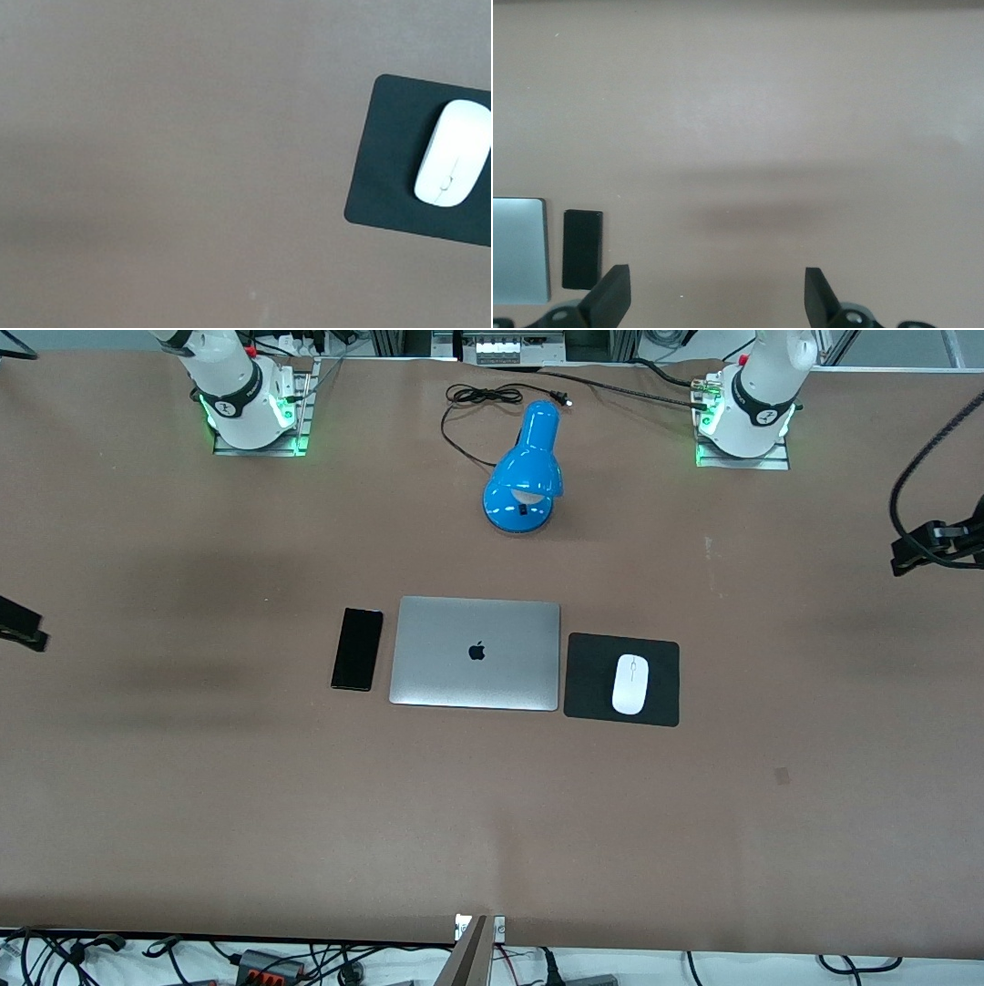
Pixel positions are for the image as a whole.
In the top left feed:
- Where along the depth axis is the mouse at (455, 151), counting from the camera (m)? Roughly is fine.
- 0.53 m
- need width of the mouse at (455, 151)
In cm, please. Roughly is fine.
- 6 cm
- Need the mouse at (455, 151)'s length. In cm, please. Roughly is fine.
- 11 cm
